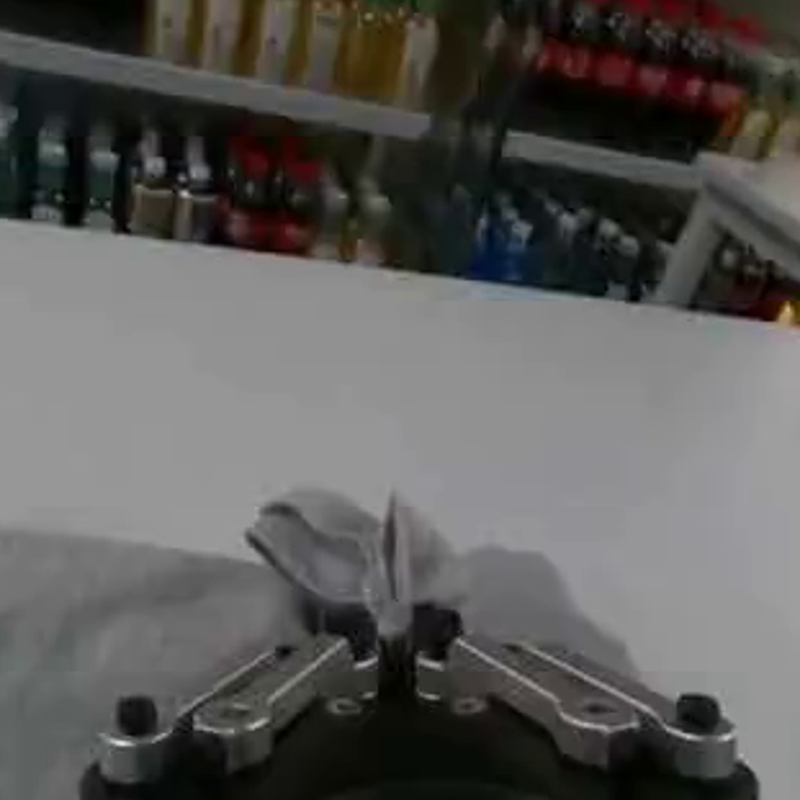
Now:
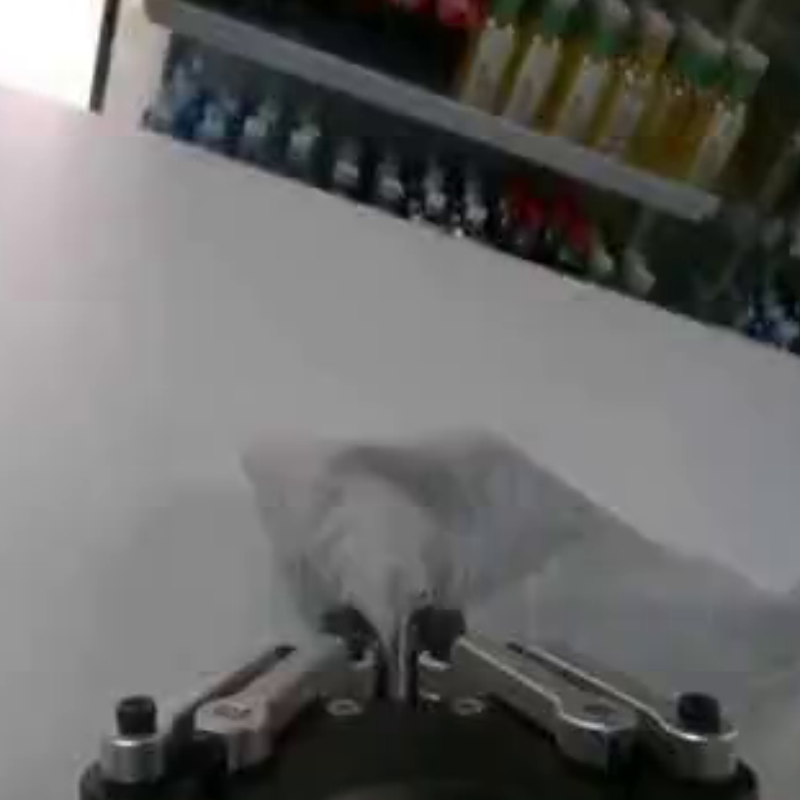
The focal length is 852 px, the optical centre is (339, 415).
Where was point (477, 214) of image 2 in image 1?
[200, 173]
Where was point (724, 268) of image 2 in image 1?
[450, 180]
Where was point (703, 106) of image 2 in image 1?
[395, 28]
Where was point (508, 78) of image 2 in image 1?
[195, 28]
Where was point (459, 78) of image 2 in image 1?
[147, 36]
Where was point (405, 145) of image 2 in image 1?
[112, 108]
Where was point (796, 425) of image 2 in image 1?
[457, 359]
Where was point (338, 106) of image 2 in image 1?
[33, 81]
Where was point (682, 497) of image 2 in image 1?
[321, 474]
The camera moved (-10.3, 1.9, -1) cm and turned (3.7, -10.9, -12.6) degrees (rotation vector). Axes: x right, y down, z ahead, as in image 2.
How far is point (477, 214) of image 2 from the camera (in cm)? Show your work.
Match in image 1: (200, 173)
Lens distortion: small
Without the rotation = (200, 173) rotated by (-3.7, 10.9, 12.6) degrees = (412, 226)
Disparity in x = 412 − 477 = -65 px
Pixels from centre = 412 − 339 = 73 px
Depth = (focal length × move right − pixels from centre × move ahead) / disparity = (852 × (-10.3) − 73 × (-1)) / (-65) = (-8775.6 − (-73)) / (-65) = -8702.6 / (-65) = 133.9 cm
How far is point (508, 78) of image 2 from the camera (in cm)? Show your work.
Match in image 1: (195, 28)
Lens distortion: small
Without the rotation = (195, 28) rotated by (-3.7, 10.9, 12.6) degrees = (438, 90)
Disparity in x = 438 − 508 = -70 px
Pixels from centre = 438 − 339 = 99 px
Depth = (focal length × move right − pixels from centre × move ahead) / disparity = (852 × (-10.3) − 99 × (-1)) / (-70) = (-8775.6 − (-99)) / (-70) = -8676.6 / (-70) = 124.0 cm
